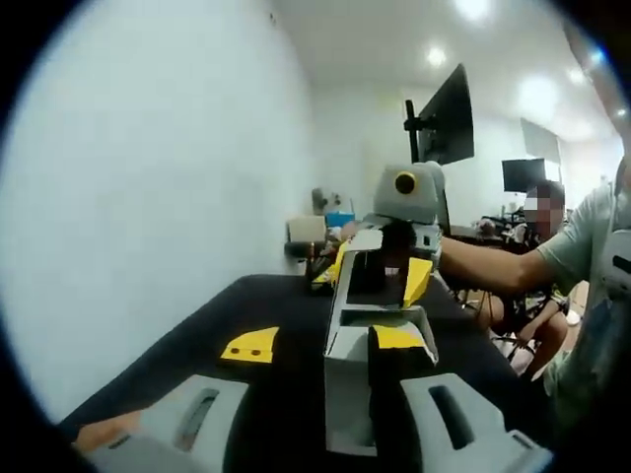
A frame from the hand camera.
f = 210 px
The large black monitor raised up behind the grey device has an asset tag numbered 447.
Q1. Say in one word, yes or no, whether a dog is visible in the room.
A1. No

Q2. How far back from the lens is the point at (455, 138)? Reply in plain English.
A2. It's roughly 559 millimeters from the lens.

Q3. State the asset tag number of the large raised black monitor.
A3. The asset tag number of that monitor is 447.

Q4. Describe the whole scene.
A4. A wide fisheye view looks along a dark work surface beside a plain pale wall, with grey and yellow gripper parts and an open box-like object in front. A person on the right reaches in with one arm, near a grey device with a round dark opening. Another person sits farther back, and there are screens and bright ceiling lights in the room.

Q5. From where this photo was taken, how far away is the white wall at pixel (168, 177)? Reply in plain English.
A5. Somewhere near 373 millimeters.

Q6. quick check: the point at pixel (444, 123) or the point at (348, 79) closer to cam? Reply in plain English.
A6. The point at pixel (444, 123) is closest.

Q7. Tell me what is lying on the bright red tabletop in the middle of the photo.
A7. The tabletop is black rather than red, and a light grey open box-like object sits on it.

